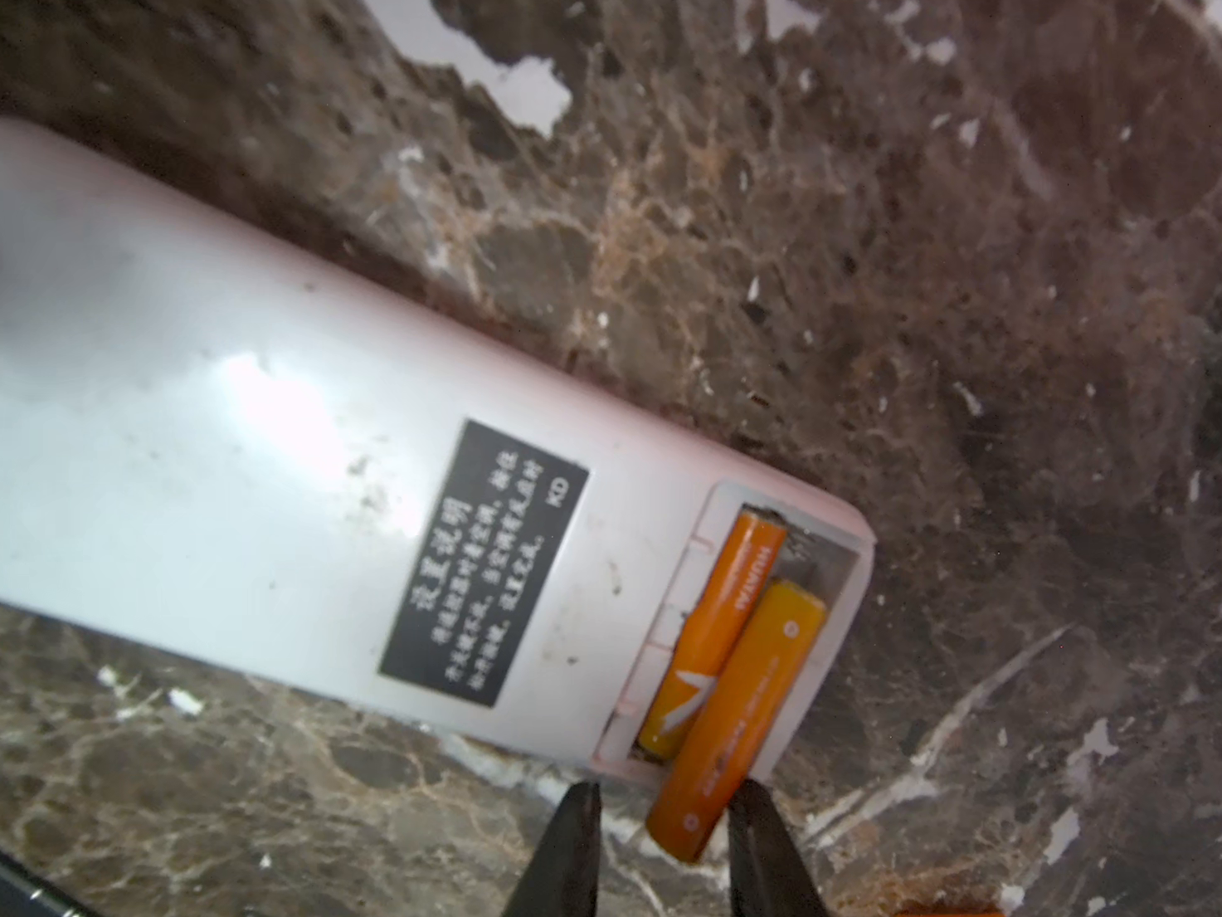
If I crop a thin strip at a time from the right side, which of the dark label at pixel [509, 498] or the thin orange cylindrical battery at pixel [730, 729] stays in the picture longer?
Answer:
the dark label
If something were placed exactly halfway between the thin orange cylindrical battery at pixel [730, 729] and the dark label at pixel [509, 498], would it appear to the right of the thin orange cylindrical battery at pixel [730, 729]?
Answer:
no
